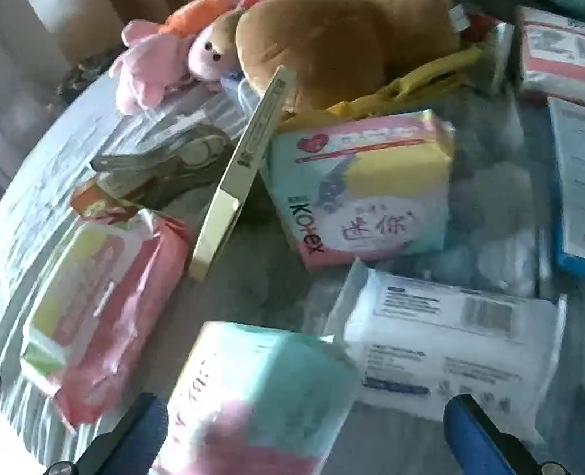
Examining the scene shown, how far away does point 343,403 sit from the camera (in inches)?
4.36

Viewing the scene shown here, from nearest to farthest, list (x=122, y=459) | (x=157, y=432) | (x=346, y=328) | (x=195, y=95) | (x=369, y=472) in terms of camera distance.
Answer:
(x=122, y=459)
(x=157, y=432)
(x=369, y=472)
(x=346, y=328)
(x=195, y=95)

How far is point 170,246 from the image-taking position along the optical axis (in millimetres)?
202

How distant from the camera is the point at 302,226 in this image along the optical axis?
168 millimetres

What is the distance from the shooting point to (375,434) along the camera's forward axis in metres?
0.14

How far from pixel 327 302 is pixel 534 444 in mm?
129

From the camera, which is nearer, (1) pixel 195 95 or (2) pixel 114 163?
(2) pixel 114 163

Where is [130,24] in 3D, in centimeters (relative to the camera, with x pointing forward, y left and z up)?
(35.8, 20.4, 28.2)

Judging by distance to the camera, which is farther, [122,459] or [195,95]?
[195,95]

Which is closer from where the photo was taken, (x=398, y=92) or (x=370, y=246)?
(x=370, y=246)

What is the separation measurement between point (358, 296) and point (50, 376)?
0.19m

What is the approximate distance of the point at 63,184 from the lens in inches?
14.55

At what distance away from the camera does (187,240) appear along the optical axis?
21.3cm

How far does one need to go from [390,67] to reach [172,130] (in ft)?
0.57

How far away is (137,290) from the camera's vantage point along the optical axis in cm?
19.0

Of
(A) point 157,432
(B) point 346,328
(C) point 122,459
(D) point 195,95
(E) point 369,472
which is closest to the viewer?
(C) point 122,459

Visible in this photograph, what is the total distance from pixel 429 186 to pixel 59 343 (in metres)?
0.22

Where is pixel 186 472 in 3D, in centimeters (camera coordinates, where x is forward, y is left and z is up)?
(9.6, 3.8, -7.8)

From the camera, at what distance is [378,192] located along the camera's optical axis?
14.5 centimetres

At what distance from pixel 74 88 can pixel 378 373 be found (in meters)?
0.99

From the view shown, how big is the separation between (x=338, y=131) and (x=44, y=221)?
357 mm

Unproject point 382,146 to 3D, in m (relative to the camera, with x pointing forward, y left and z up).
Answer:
(0.145, -0.038, 0.040)

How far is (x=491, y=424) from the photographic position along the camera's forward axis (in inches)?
2.98
